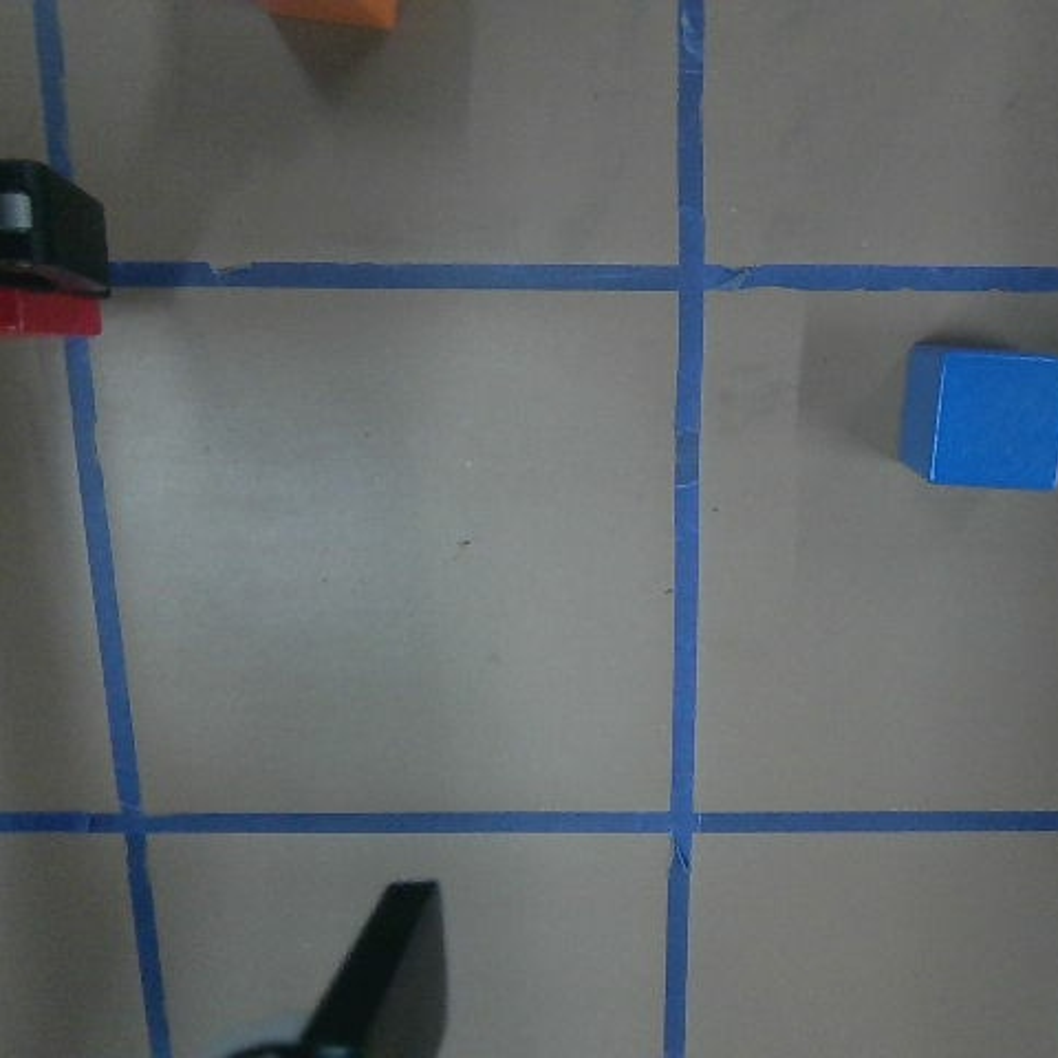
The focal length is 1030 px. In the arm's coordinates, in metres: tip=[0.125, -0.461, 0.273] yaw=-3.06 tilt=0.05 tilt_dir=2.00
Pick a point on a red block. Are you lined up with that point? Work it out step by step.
Red block: pixel (3, 314)
Going straight down, the gripper lands at: (690, 559)
Offset right in the picture ≈ -0.227 m
Offset up in the picture ≈ 0.104 m
Picture right, in the arm's axes = (cos(yaw), sin(yaw)) = (cos(-3.06), sin(-3.06)) = (-0.997, -0.082)
Picture up, in the arm's axes = (-sin(yaw), cos(yaw)) = (0.082, -0.997)
Move = offset right × picture right + offset up × picture up = -0.227 × (-0.997, -0.082) + 0.104 × (0.082, -0.997) = (0.235, -0.085) m
Goal = tip + move = (0.125, -0.461) + (0.235, -0.085) = (0.360, -0.546) m
Length of the move = √(0.235² + (-0.085)²) = 0.250 m
Lined up (within 0.02 m)? 0.250 ≥ 0.02, so no
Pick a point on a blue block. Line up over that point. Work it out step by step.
Blue block: pixel (984, 408)
Going straight down, the gripper lands at: (690, 559)
Offset right in the picture ≈ 0.108 m
Offset up in the picture ≈ 0.063 m
Picture right, in the arm's axes = (cos(yaw), sin(yaw)) = (cos(-3.06), sin(-3.06)) = (-0.997, -0.082)
Picture up, in the arm's axes = (-sin(yaw), cos(yaw)) = (0.082, -0.997)
Move = offset right × picture right + offset up × picture up = 0.108 × (-0.997, -0.082) + 0.063 × (0.082, -0.997) = (-0.103, -0.072) m
Goal = tip + move = (0.125, -0.461) + (-0.103, -0.072) = (0.022, -0.533) m
Length of the move = √((-0.103)² + (-0.072)²) = 0.126 m
Lined up to begin with (within 0.02 m)? 0.126 ≥ 0.02, so no
